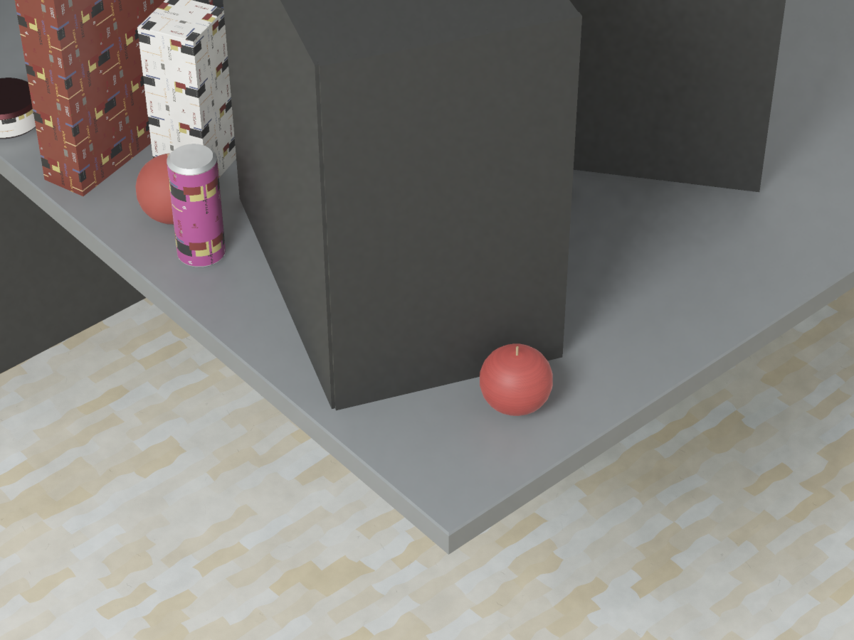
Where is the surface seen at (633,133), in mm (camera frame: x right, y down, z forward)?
(234, -211, 2214)

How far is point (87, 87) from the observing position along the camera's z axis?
2166mm

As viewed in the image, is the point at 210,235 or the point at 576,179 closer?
the point at 210,235

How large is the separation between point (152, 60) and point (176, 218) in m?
0.185

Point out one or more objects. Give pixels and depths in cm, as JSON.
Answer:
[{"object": "box", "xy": [188, 79], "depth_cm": 214.4}]

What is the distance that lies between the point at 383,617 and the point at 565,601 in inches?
9.54

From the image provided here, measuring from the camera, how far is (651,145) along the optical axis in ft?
7.284

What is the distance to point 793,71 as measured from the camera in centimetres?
241.9

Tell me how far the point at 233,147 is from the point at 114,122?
13.8 centimetres

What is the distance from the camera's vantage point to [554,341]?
6.591 feet

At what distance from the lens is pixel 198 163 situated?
2057 mm

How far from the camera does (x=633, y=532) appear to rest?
2697 millimetres

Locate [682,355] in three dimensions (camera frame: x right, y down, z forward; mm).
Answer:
(265, 36, 2030)

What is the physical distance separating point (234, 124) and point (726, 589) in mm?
959

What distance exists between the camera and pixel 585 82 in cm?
218.3

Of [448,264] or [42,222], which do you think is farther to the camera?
[42,222]

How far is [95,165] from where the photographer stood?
2.232 m

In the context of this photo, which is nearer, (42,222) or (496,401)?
(496,401)
